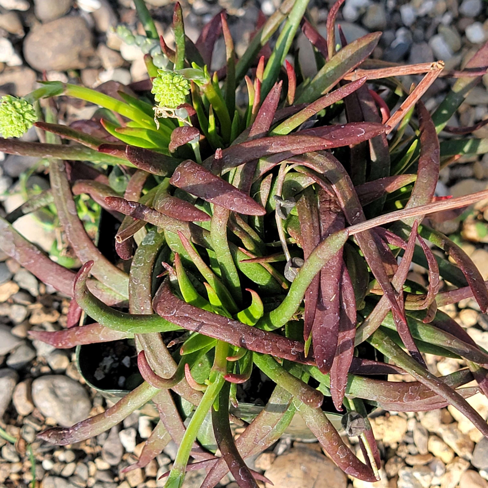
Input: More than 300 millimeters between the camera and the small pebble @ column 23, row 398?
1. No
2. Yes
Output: 2.
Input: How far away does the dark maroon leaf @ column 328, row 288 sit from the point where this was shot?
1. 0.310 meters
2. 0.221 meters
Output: 1.
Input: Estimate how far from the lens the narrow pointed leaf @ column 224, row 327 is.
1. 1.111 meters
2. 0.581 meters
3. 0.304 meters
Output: 3.
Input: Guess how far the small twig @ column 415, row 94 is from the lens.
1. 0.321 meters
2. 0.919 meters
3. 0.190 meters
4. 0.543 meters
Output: 1.
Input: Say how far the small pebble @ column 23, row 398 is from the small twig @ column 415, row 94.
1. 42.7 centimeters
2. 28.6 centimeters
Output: 2.
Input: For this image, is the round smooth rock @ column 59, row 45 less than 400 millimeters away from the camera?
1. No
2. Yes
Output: 1.
